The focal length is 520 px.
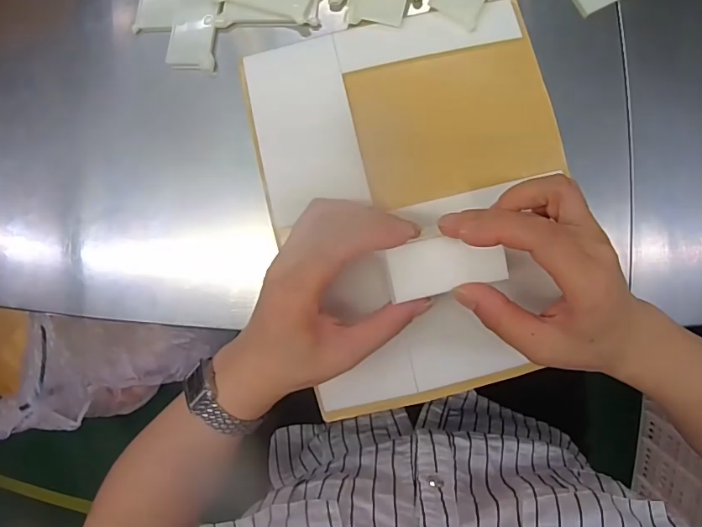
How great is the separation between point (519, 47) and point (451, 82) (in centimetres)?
6.1

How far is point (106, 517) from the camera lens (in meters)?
0.337

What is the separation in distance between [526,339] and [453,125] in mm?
160

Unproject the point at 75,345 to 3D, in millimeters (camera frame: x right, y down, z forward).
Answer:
(-382, 121, 644)

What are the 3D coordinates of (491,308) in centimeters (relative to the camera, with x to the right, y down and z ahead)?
(8.0, 2.6, 28.8)

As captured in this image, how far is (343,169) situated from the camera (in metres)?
0.357

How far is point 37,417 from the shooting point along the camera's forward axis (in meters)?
0.615

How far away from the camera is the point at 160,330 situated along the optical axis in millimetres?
797

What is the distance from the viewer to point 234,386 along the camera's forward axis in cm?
32.8

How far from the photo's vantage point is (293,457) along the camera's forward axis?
471 mm

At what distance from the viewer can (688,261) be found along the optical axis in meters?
0.348

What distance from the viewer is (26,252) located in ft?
1.242

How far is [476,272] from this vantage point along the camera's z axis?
0.300 m

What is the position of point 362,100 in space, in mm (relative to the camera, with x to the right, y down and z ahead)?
(8, -115, 357)
